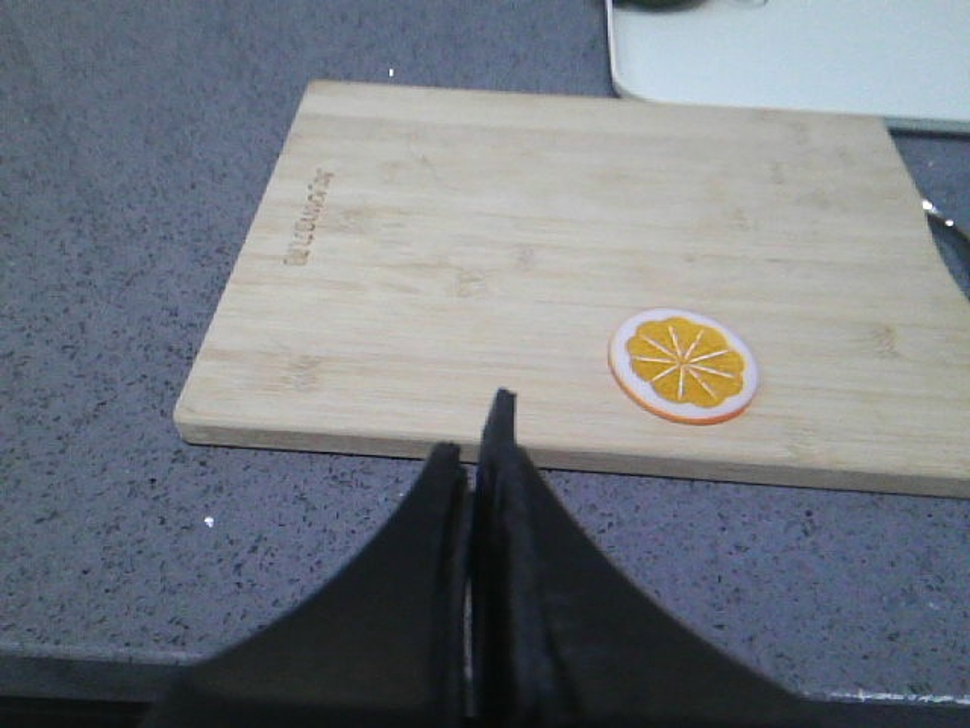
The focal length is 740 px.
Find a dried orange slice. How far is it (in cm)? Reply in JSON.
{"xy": [682, 364], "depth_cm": 29.7}
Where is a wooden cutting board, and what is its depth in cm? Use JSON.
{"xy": [452, 246], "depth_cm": 34.6}
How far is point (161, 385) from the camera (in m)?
0.306
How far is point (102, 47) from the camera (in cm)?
49.1
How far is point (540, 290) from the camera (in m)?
0.329
